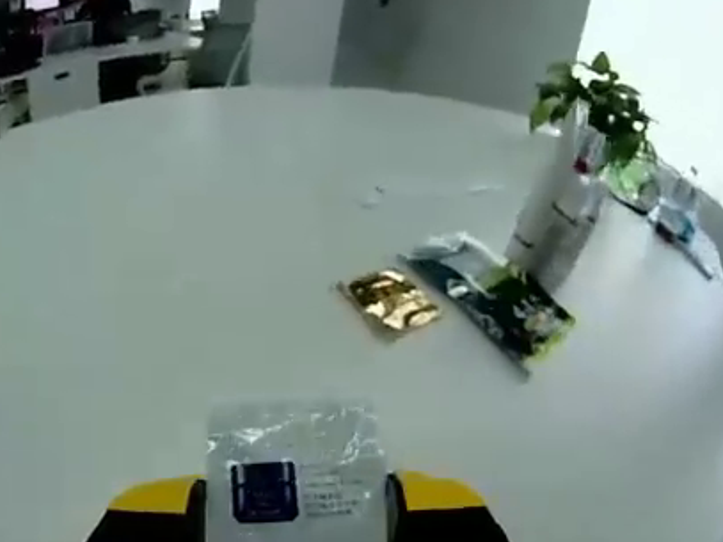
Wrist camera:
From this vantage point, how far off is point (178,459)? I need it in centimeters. 15.4 cm
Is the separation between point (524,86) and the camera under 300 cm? Yes
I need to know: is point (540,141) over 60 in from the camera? No
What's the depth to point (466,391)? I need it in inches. 9.3 in
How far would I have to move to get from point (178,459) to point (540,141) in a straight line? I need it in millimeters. 1273 mm
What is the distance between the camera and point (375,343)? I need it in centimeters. 25.1 cm
